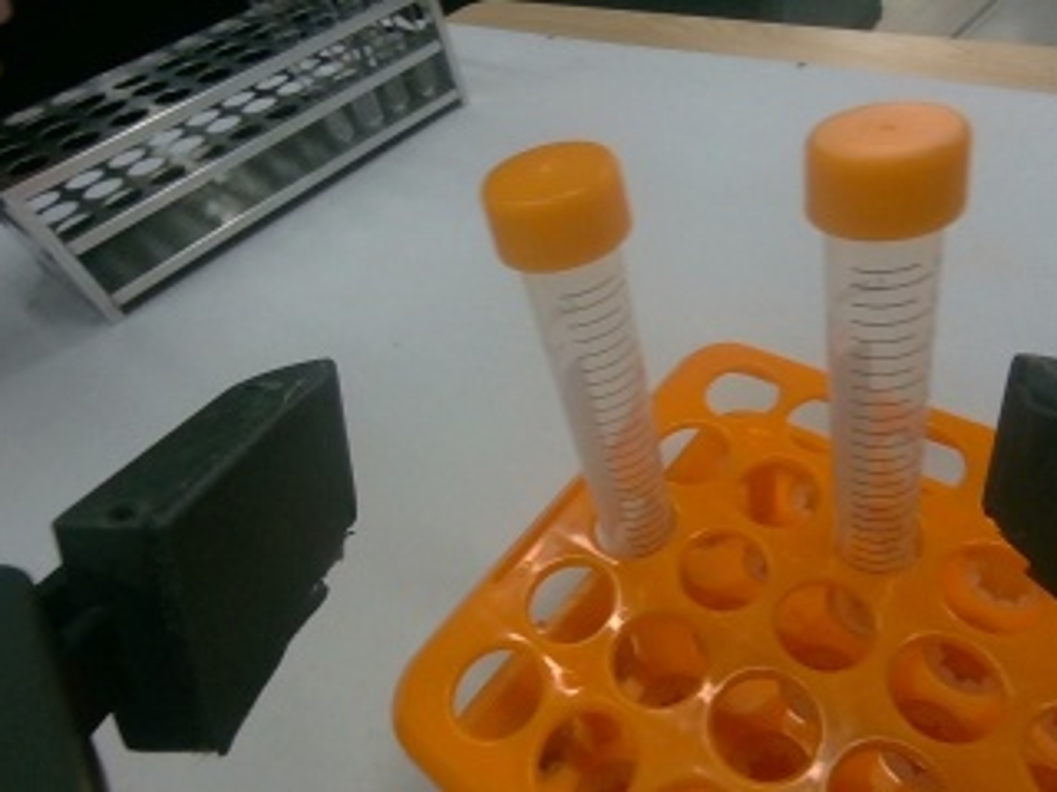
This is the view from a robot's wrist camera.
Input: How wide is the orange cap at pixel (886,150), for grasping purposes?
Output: 2.0 cm.
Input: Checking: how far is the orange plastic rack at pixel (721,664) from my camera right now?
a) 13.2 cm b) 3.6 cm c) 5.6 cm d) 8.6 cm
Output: a
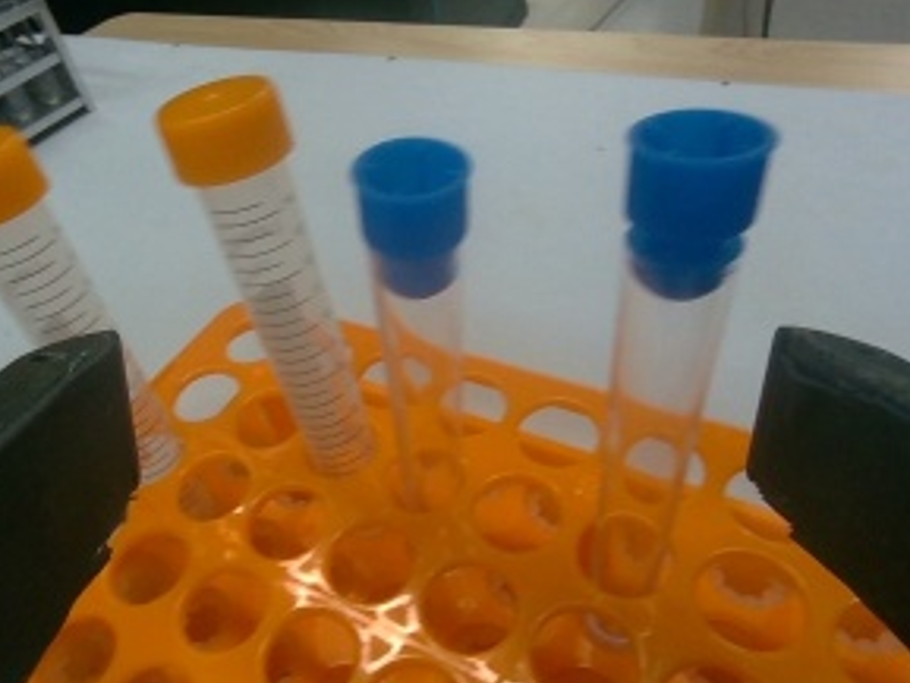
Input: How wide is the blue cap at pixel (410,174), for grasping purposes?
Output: 1.4 cm.
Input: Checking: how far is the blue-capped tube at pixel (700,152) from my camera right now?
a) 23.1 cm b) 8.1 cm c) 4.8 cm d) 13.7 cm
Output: b
